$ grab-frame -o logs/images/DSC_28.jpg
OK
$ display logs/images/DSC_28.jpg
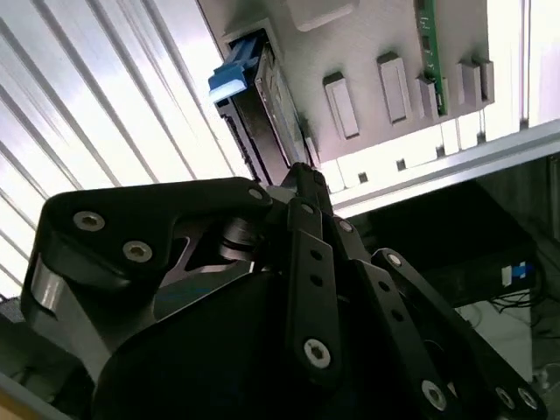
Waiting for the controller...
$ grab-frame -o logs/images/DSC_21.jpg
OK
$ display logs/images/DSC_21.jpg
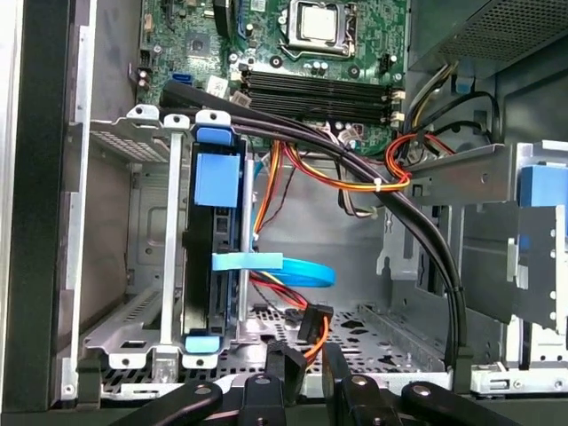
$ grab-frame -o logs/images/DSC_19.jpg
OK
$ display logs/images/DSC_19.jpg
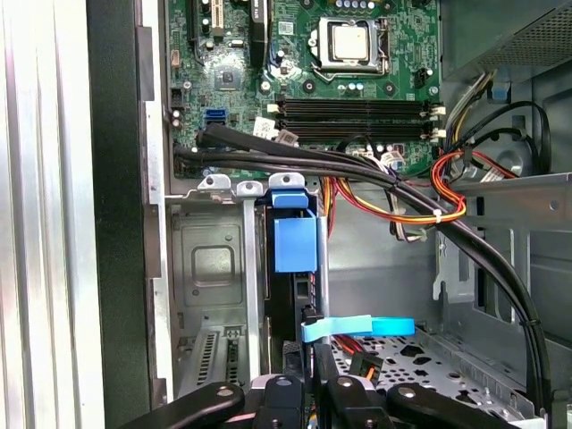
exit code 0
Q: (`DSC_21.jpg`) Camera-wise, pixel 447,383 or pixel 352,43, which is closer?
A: pixel 447,383
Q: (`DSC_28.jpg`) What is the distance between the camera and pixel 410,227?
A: approximately 48.9 inches
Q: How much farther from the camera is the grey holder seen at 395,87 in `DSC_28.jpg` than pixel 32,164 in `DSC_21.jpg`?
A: 5.4 inches
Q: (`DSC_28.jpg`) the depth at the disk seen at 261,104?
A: approximately 6.2 inches
